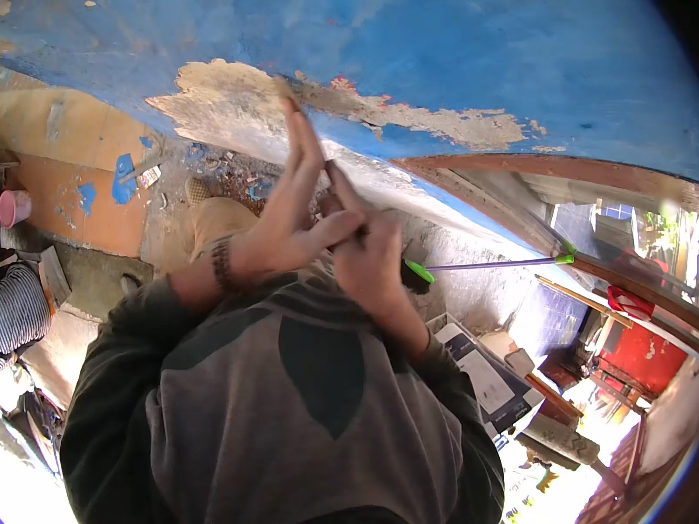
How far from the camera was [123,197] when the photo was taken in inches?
35.43

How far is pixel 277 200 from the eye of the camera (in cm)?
23.3

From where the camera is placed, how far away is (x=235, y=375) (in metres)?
0.158

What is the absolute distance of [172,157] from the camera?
36.35 inches

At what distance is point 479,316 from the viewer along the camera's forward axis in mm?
1852

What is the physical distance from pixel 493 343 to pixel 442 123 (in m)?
2.261

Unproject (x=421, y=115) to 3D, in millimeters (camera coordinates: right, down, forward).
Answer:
(66, -126, 204)

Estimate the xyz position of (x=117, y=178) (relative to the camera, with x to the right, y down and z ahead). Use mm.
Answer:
(-1072, -389, 859)

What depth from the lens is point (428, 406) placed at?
0.699 ft

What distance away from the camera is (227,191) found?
104.7cm

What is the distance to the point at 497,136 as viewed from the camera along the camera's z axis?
180 mm

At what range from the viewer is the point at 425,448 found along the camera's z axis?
6.55 inches

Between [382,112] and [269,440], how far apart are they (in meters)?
0.277

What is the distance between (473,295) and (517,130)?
5.861 ft

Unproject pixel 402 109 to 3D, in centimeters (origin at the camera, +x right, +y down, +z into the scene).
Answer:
(5.0, -13.2, 20.7)

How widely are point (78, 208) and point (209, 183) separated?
0.771 m
